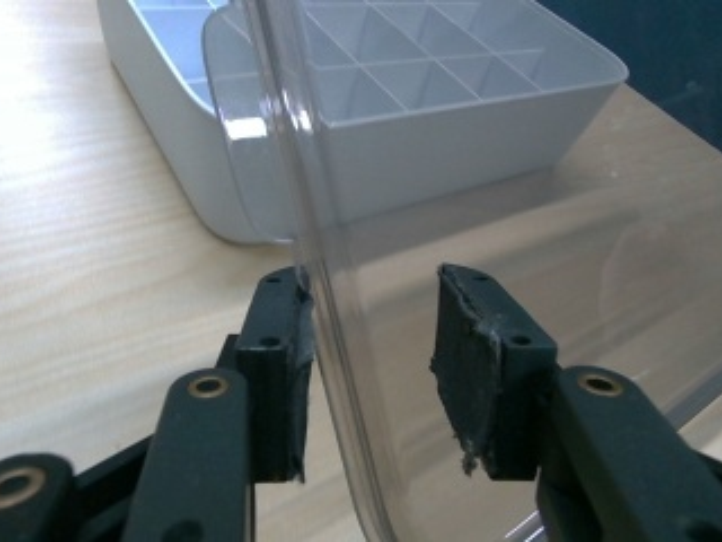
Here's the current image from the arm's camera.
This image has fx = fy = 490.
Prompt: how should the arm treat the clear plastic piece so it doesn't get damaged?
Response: Grip gently, avoid scratching or flexing

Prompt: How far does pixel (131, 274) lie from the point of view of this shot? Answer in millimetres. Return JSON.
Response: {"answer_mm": 228}

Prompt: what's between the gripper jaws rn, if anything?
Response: Edge of a clear plastic piece

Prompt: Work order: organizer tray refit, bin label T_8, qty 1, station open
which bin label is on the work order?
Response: T_8

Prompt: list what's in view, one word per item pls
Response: Objects

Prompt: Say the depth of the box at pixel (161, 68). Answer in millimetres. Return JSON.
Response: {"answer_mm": 229}

